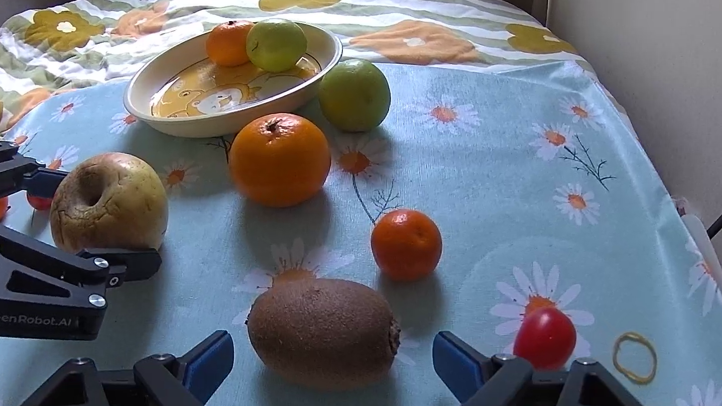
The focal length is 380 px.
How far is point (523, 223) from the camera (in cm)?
21.4
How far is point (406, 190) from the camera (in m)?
0.234
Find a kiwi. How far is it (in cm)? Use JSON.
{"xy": [322, 332], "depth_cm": 12.9}
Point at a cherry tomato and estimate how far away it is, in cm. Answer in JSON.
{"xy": [545, 337], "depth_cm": 14.8}
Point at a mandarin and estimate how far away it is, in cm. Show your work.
Location: (406, 243)
Opposite edges: (406, 208), (406, 282)
Span in pixels = 282 - 208 = 74 px
Physical span ≈ 3.7 cm
Depth = focal length * physical span / span in pixels = 380 * 3.7 / 74 = 19.0 cm
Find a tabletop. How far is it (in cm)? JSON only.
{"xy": [501, 180], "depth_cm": 23.6}
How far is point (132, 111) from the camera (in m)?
0.257
